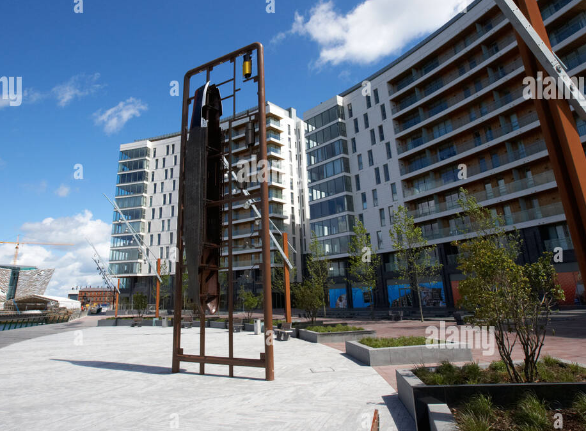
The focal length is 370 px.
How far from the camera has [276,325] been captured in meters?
22.7

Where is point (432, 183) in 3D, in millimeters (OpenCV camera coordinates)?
(16079, -3741, 44094)

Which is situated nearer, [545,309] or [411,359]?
[545,309]

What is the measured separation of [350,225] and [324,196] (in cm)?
651

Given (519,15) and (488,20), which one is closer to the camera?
(519,15)

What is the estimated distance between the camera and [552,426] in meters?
4.66

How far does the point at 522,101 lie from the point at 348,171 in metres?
23.7

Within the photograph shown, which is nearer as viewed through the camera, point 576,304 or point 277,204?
point 576,304

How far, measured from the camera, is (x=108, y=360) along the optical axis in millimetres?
12512

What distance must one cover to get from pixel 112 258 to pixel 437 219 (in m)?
62.8

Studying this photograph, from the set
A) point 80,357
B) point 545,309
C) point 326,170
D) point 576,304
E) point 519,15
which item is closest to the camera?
point 519,15

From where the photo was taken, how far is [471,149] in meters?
40.3

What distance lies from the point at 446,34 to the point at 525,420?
4833cm

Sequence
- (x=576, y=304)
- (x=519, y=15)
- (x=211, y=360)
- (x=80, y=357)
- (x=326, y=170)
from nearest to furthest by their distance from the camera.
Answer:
(x=519, y=15) → (x=211, y=360) → (x=80, y=357) → (x=576, y=304) → (x=326, y=170)

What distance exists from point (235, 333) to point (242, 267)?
35.8 m

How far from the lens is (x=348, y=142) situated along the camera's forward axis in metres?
56.0

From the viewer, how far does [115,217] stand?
7517cm

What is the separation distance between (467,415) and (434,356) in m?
6.14

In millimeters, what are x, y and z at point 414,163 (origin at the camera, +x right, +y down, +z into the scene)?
(15080, -6587, 47248)

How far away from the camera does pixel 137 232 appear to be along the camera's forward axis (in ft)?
245

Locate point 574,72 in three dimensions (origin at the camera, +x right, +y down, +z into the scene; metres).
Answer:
(23.45, -12.05, 32.21)

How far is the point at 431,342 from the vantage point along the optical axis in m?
11.5

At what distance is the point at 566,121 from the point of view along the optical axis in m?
4.61
